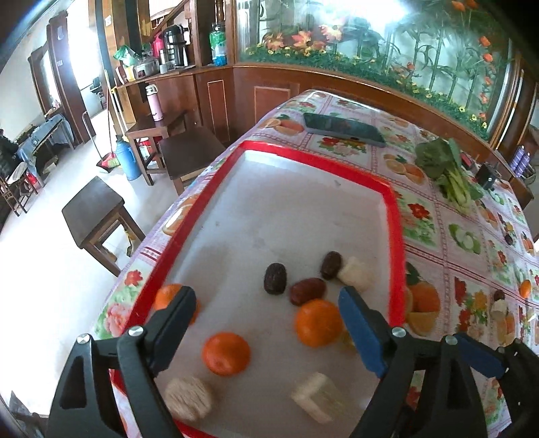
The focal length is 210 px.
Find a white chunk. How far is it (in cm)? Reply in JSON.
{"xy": [315, 396], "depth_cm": 10.1}
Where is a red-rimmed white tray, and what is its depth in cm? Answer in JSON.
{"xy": [392, 215], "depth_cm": 20.5}
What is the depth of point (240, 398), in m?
0.118
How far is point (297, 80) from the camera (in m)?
0.930
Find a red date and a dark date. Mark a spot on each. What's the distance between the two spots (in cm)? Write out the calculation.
Red date: at (307, 291), depth ≈ 15.5 cm
Dark date: at (275, 278), depth ≈ 16.2 cm
Offset across the image ≈ 2.6 cm
Depth offset = 16.2 − 15.5 = 0.7 cm
Total distance = √(offset across the image² + depth offset²) = √(2.6² + 0.7²) = 2.7 cm
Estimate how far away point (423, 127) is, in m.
0.826
